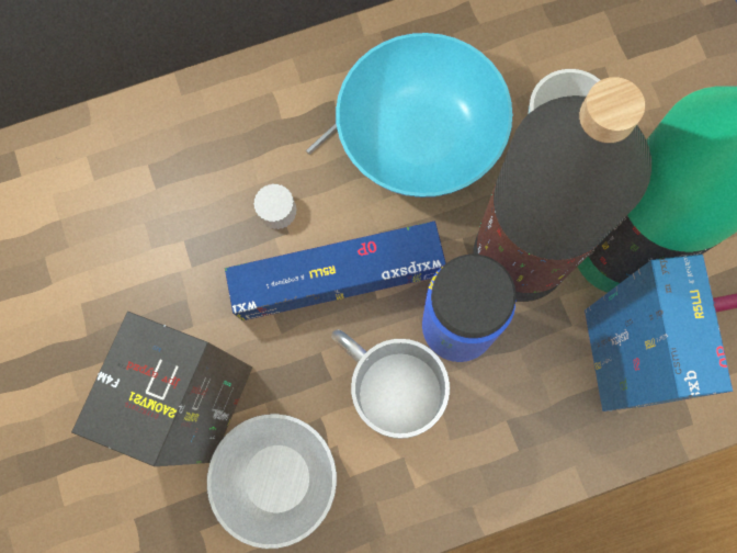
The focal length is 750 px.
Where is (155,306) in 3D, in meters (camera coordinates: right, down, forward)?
(-0.197, 0.028, 0.690)

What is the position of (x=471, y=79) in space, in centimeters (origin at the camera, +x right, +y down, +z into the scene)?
(9.7, -18.6, 70.2)

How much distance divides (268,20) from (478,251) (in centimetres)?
50.7

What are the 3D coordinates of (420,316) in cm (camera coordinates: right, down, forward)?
(4.8, 3.6, 67.8)

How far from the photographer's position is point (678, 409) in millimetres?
650

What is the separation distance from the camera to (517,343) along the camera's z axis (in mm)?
669

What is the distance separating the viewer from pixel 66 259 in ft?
2.31

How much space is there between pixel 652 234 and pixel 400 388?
0.26 metres

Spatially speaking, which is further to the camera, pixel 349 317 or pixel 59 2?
pixel 59 2

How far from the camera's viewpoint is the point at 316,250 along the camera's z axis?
2.144 feet

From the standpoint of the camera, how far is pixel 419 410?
0.66 m

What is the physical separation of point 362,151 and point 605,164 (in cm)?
31.8

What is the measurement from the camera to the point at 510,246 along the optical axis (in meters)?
0.54

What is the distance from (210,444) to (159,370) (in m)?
0.13

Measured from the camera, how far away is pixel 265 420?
63.5 cm

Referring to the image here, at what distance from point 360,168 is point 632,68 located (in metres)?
0.29

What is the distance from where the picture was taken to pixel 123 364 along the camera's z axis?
515mm

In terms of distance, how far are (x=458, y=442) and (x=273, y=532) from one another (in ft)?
0.57

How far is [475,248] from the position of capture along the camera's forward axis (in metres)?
0.67
